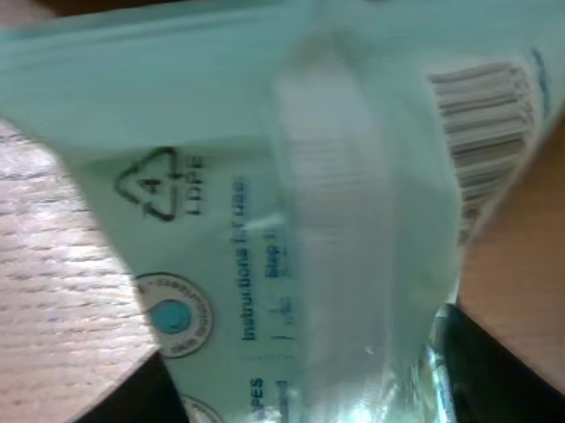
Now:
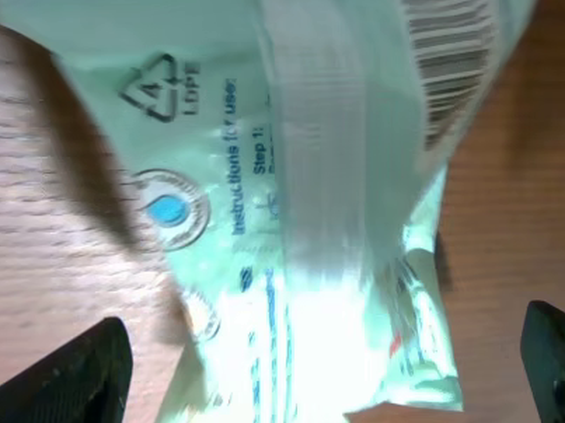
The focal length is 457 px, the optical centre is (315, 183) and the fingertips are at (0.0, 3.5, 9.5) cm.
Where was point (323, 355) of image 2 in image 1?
out of view
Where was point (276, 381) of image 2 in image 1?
out of view
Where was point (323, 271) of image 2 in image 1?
[344, 381]
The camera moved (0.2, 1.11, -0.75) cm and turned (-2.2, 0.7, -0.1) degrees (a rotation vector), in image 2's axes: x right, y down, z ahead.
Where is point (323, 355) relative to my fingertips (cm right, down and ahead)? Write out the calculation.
Same point in image 1: out of view, so can't triangulate
Depth ~ 8.6 cm
Right of the camera = (x - centre x) * depth / focal length = (323 - 315) * 8.6 / 457 = 0.2 cm
Down from the camera = (y - centre y) * depth / focal length = (355 - 183) * 8.6 / 457 = 3.2 cm
Offset = (right, down, depth) - fingertips = (0.2, 3.2, 8.6) - (0.0, 3.5, 9.5) = (0.2, -0.3, -0.9) cm
Between the fingers? yes
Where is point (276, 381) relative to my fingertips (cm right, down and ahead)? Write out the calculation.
Same point in image 1: out of view, so can't triangulate
Depth ~ 8.7 cm
Right of the camera = (x - centre x) * depth / focal length = (276 - 315) * 8.7 / 457 = -0.7 cm
Down from the camera = (y - centre y) * depth / focal length = (381 - 183) * 8.7 / 457 = 3.8 cm
Offset = (right, down, depth) - fingertips = (-0.7, 3.8, 8.7) - (0.0, 3.5, 9.5) = (-0.7, 0.3, -0.8) cm
Between the fingers? yes
